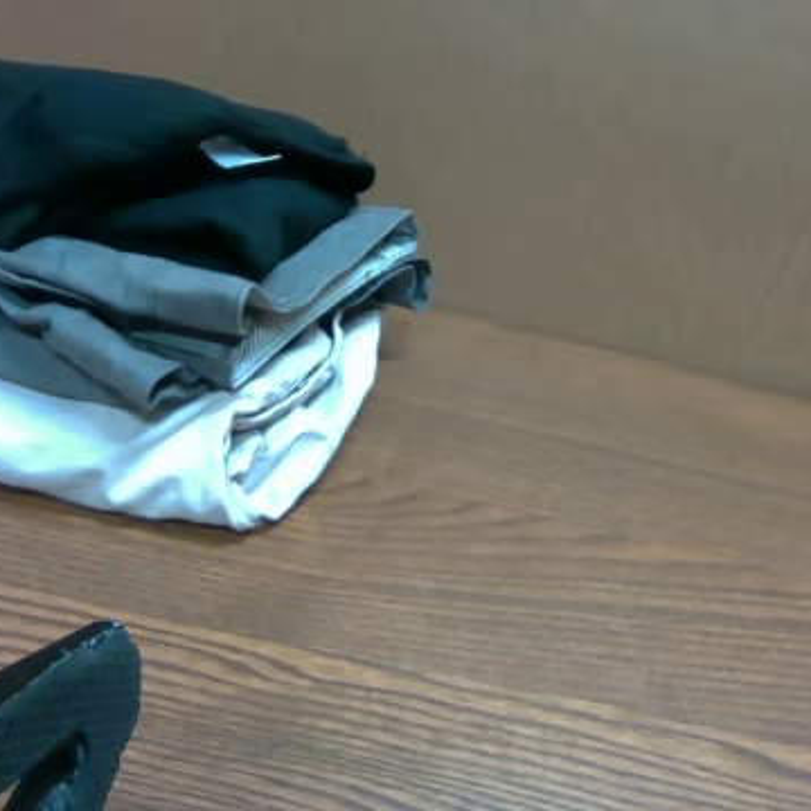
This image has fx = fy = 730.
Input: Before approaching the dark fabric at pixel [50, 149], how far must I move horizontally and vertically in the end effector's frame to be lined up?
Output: 18.4 cm left, then 3.6 cm up
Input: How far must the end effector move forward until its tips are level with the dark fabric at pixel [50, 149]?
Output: ~24.7 cm
